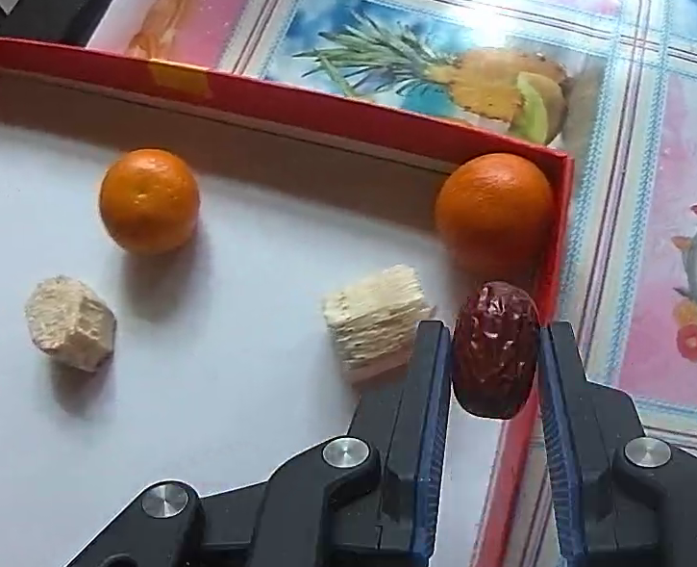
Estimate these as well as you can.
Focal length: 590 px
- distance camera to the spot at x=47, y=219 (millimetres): 209
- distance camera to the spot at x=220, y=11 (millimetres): 225
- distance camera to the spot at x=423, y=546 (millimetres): 74
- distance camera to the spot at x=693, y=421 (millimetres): 159
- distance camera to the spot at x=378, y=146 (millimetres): 192
